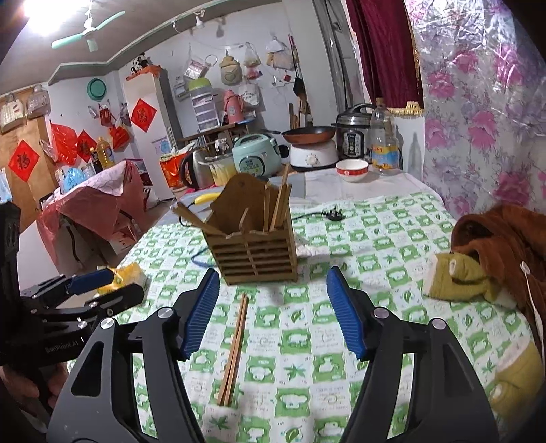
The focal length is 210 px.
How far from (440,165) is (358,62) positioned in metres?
0.970

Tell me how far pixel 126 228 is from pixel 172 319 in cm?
211.1

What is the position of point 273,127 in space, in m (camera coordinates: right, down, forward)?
(-0.003, -1.073, 2.336)

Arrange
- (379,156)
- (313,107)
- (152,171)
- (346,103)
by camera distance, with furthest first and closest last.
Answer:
1. (152,171)
2. (313,107)
3. (346,103)
4. (379,156)

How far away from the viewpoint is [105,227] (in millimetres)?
1310

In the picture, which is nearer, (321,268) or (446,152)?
(321,268)

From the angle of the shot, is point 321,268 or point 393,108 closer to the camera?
point 321,268

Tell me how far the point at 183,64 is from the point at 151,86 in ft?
1.648

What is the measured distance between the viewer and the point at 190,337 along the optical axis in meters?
0.076

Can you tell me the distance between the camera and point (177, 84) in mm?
2047

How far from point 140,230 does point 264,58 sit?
2335 mm

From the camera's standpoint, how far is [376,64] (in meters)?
0.728

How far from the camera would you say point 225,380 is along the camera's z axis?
22.1 cm

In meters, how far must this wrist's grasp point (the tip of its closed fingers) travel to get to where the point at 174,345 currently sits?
0.076

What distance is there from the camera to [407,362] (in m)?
0.186

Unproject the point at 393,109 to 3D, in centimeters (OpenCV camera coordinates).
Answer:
(55.7, -50.4, 76.5)

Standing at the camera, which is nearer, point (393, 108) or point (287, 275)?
point (287, 275)

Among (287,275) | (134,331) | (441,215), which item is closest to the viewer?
(134,331)

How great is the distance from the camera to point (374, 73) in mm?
775

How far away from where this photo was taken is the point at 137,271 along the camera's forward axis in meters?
0.419

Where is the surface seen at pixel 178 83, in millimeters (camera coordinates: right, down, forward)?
(-1194, -1696, 2039)

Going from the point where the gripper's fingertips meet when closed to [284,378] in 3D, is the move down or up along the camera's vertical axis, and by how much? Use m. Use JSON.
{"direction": "down", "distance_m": 0.176}

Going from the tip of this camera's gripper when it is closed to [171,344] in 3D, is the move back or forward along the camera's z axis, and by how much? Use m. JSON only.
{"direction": "back", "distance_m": 0.062}

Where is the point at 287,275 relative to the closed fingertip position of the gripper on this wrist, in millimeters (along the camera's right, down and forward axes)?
(24, 68, 242)

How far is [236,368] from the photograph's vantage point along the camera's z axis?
242 millimetres

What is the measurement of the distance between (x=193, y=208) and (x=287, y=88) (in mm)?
1980

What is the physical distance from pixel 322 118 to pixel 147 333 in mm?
2383
